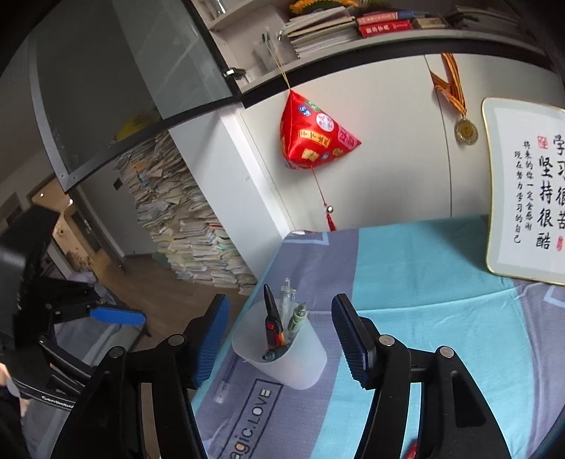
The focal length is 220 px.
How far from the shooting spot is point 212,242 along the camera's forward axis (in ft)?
3.524

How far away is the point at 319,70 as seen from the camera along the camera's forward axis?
15.78 inches

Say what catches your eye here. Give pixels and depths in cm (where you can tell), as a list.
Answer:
- tablecloth (441, 317): 19.7 cm
- white plaque (530, 197)

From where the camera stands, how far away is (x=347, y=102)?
1.387 ft

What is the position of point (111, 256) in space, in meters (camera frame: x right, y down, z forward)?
(-2.622, 0.240, 2.613)

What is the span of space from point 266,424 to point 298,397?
0.050 m

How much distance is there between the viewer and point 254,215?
70.1cm

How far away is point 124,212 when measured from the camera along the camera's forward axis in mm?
2081

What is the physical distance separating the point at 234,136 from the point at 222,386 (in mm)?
580

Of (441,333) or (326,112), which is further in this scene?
(326,112)

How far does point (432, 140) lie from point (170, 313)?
1.660 meters

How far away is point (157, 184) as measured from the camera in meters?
0.965

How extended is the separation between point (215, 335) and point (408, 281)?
27.2cm

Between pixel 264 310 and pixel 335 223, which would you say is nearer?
pixel 264 310

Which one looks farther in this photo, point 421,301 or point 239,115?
point 239,115

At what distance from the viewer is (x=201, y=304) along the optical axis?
1268 mm

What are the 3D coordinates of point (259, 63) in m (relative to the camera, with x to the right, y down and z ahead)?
(-0.063, -0.532, 0.490)

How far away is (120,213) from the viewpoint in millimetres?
2149
